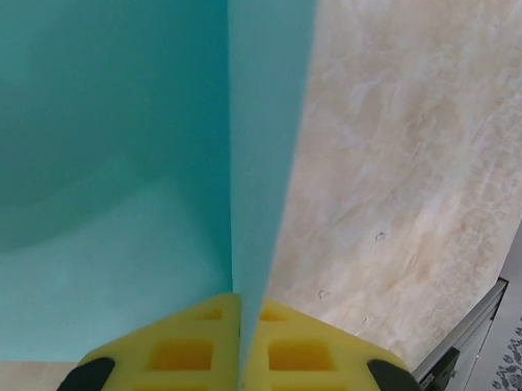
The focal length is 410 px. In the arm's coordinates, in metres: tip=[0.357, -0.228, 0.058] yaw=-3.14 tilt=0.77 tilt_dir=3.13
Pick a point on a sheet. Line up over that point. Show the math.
Sheet: at (69, 121)
Spot straight below the gripper: (145, 238)
Gap right in the image ≈ -0.014 m
Gap up in the image ≈ 0.039 m
Image right, in the arm's axes = (cos(yaw), sin(yaw)) = (cos(-3.14), sin(-3.14)) = (-1.000, -0.002)
Image up, in the arm's axes = (-sin(yaw), cos(yaw)) = (0.002, -1.000)
Move = gap right * image right + gap up * image up = -0.014 * (-1.000, -0.002) + 0.039 * (0.002, -1.000) = (0.014, -0.039) m
Target = tip + move = (0.357, -0.228) + (0.014, -0.039) = (0.371, -0.267) m
Distance to move = sqrt(0.014^2 + (-0.039)^2) = 0.041 m
Lined up already (within 0.02 m)? 0.041 >= 0.02, so no
